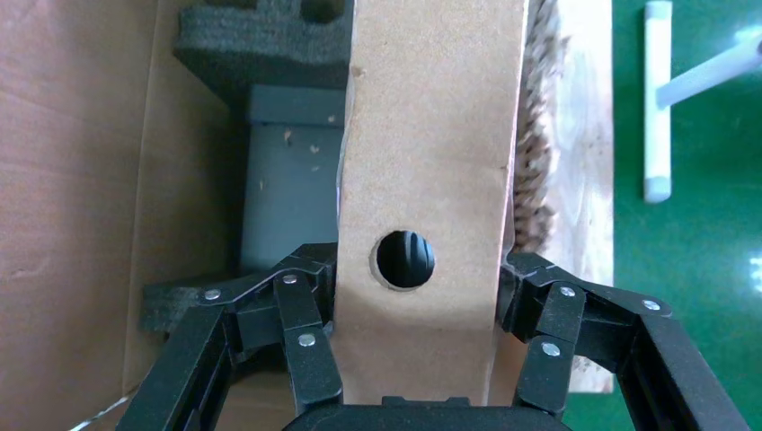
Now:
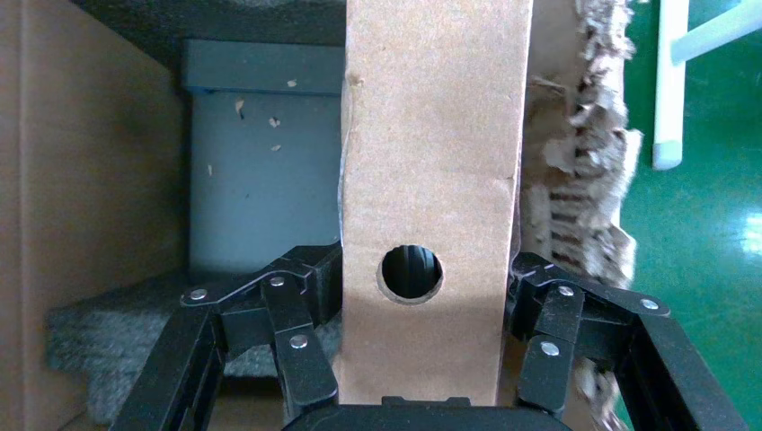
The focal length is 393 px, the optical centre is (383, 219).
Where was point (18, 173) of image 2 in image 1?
[137, 179]
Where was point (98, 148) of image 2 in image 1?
[182, 165]
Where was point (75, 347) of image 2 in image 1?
[163, 313]
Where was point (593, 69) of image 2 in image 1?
[533, 115]
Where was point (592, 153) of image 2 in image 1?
[534, 163]
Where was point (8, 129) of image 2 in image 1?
[136, 148]
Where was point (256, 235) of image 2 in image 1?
[295, 239]
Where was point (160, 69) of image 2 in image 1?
[225, 106]
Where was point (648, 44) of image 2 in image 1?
[635, 91]
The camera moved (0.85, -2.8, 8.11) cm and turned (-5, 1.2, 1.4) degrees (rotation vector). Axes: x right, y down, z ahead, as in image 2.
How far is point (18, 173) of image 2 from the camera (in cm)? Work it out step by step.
In image 1: (137, 179)
Lens distortion: small
Corrected for the turn = (137, 179) rotated by (5, -1.2, -1.4) degrees = (121, 149)
Disparity in x = 121 - 18 = 103 px
Pixels from centre = 121 - 383 = -262 px
Depth = (focal length * move right - pixels from centre * move ahead) / disparity = (393 * 0.85 - (-262) * 8.11) / 103 = (334.05 - (-2124.82)) / 103 = 2458.87 / 103 = 23.9 cm
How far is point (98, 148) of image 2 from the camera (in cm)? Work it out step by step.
In image 1: (182, 165)
Lens distortion: small
Corrected for the turn = (182, 165) rotated by (5, -1.2, -1.4) degrees = (167, 134)
Disparity in x = 167 - 98 = 69 px
Pixels from centre = 167 - 383 = -216 px
Depth = (focal length * move right - pixels from centre * move ahead) / disparity = (393 * 0.85 - (-216) * 8.11) / 69 = (334.05 - (-1751.76)) / 69 = 2085.81 / 69 = 30.2 cm
